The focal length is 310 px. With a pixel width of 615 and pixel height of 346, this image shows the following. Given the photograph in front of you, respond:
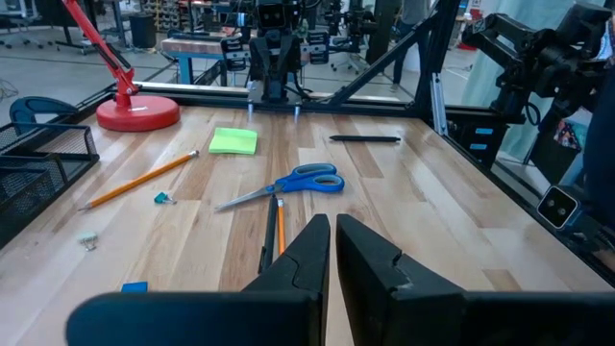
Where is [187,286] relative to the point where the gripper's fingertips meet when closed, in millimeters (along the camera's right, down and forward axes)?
(-120, 81, 169)

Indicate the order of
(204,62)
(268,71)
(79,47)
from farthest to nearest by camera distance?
(79,47) > (204,62) > (268,71)

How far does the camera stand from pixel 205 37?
67.17 inches

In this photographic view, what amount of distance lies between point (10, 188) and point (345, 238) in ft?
1.38

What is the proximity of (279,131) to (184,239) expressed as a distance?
0.34m

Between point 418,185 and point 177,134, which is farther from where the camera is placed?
point 177,134

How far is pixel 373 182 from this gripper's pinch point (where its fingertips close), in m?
0.38

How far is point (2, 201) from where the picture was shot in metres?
0.31

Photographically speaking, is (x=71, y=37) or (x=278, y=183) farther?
(x=71, y=37)

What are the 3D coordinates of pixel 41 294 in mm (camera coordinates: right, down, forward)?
(-226, 100, 259)

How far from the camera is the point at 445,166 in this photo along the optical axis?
547 mm

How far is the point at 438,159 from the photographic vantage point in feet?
1.87

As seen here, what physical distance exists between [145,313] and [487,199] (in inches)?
20.22

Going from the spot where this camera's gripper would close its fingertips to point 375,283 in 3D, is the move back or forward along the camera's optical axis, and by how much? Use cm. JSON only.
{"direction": "back", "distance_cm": 4.3}

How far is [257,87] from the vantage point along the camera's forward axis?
0.76m

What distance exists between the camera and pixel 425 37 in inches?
27.34

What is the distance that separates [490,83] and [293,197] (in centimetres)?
286.7

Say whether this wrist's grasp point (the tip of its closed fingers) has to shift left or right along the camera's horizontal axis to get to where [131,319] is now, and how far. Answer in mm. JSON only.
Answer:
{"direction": "left", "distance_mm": 30}

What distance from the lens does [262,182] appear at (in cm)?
45.0

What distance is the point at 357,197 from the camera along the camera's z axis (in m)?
0.43

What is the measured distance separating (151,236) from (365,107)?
0.58 meters

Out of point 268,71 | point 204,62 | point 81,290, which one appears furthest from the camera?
point 204,62

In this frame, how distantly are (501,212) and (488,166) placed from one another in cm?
46.0

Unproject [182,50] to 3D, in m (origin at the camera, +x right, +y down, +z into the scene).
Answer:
(-0.655, -0.643, 1.587)

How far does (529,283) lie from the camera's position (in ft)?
1.07

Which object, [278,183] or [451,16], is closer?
[278,183]

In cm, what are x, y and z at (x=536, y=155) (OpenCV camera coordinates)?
(185.7, -16.8, 252.1)
